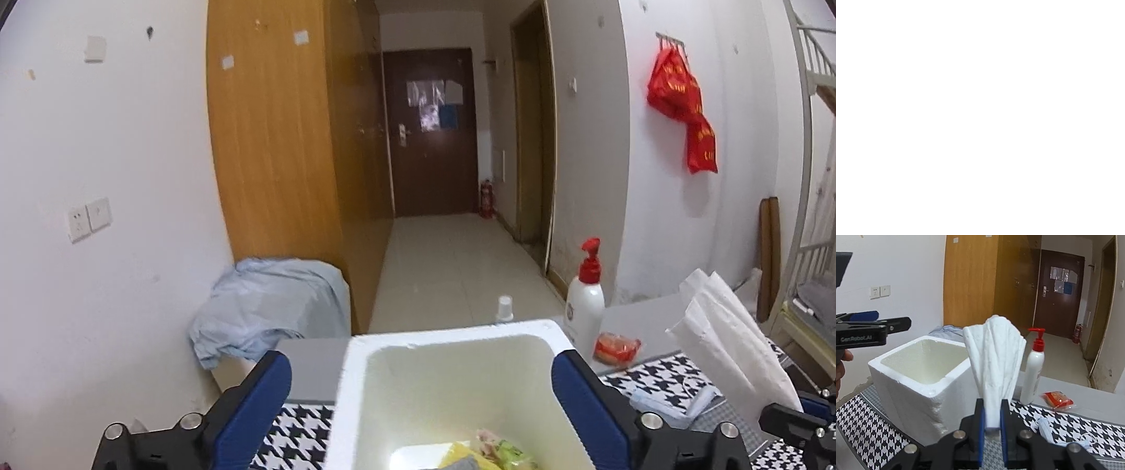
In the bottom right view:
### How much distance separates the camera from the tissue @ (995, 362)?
Around 134 mm.

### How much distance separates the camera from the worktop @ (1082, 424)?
Around 314 mm.

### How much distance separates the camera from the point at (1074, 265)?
Around 2775 mm.

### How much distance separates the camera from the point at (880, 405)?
Around 363 mm.

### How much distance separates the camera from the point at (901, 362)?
Around 314 mm.

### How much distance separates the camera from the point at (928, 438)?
Around 236 mm.

